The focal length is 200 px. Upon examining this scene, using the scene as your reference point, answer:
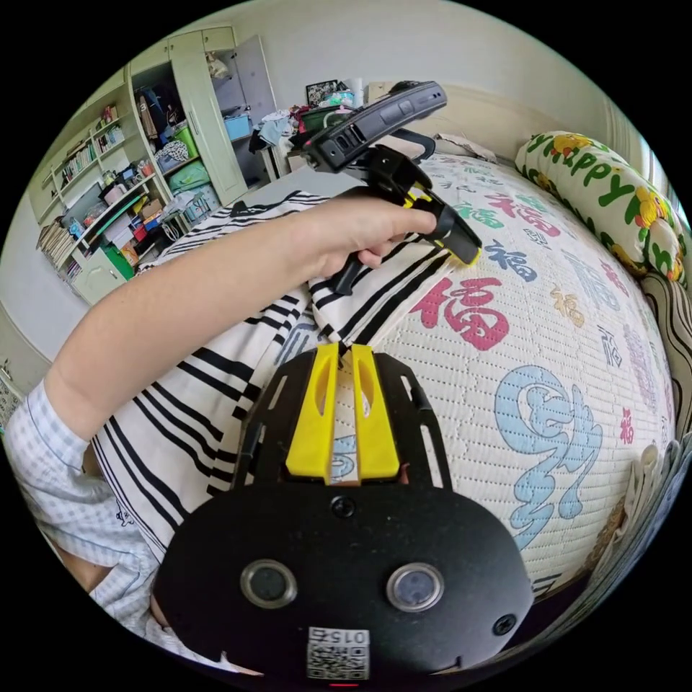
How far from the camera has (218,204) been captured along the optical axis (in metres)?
1.591

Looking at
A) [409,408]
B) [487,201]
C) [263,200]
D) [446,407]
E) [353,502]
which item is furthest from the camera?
[263,200]

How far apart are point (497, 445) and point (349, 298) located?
0.190 metres

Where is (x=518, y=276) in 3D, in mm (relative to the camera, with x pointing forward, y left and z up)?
(197, -222, 98)

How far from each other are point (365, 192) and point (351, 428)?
0.198m

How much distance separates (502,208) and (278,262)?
500 millimetres

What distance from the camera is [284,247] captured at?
13.1cm

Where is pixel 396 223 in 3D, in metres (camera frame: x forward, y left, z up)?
(0.144, -0.040, 0.104)

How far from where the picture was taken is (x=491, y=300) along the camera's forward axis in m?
0.183

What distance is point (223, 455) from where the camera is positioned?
5.36 inches

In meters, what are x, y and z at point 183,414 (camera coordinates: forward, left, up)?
(0.155, 0.161, -0.062)

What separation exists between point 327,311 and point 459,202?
391 millimetres

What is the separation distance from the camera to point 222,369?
177 millimetres

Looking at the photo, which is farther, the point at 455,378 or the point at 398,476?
the point at 455,378

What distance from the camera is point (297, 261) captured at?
0.466 ft

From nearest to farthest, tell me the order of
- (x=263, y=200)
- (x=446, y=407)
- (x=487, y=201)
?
(x=446, y=407), (x=487, y=201), (x=263, y=200)

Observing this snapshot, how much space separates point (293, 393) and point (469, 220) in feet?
1.275

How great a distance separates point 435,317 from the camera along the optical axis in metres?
0.182

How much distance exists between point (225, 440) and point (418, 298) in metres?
0.222

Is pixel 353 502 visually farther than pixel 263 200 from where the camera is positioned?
No

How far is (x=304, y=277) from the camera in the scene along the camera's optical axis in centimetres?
16.0

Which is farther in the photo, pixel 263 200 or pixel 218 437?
pixel 263 200

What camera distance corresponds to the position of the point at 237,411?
0.153 meters
